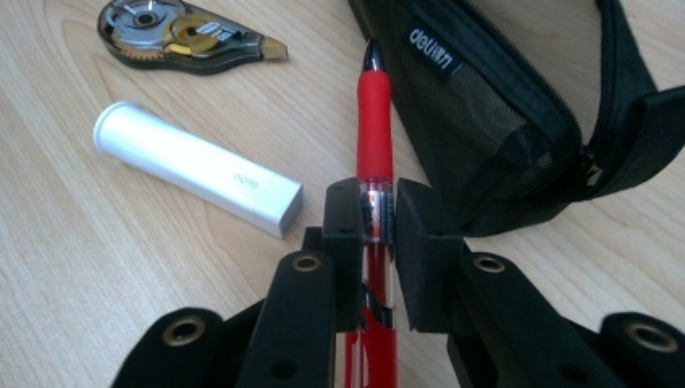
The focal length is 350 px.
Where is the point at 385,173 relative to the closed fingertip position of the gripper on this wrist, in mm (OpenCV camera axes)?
(6, -15, 3)

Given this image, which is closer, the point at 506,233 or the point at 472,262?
the point at 472,262

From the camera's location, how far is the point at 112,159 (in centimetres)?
16.3

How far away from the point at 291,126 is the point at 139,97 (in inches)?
3.23

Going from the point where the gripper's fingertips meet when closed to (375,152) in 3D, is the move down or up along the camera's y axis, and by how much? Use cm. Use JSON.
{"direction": "up", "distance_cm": 2.2}

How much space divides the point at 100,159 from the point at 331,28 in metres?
0.147

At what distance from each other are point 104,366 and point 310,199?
0.098 m

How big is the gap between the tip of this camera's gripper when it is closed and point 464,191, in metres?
0.043

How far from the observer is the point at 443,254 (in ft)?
0.251

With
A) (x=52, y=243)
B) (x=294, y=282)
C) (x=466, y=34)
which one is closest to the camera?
(x=294, y=282)

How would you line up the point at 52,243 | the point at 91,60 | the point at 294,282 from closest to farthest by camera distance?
the point at 294,282 < the point at 52,243 < the point at 91,60

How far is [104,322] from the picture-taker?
5.09 inches

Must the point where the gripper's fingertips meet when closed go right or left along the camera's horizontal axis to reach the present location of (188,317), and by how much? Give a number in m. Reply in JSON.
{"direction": "left", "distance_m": 0.036}

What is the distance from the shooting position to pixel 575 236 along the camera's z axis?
0.507ft

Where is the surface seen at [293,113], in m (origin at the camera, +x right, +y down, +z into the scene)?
(-0.025, -0.042, 0.182)

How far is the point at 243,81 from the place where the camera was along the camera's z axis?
19.1 cm

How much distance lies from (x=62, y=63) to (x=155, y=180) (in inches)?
3.95

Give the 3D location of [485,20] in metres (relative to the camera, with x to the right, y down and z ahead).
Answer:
(0.045, -0.054, 0.107)

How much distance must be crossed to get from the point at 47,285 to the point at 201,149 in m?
0.078

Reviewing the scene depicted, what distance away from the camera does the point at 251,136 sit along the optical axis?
0.569 feet

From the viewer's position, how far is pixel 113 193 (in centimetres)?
15.5

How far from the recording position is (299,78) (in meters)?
0.194

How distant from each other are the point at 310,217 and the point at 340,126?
0.052 meters

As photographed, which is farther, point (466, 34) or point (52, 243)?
point (52, 243)

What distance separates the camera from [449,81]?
0.111 m

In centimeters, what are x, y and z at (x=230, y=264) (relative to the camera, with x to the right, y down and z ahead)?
(-4.5, 2.8, 14.2)

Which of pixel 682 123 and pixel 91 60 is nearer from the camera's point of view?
pixel 682 123
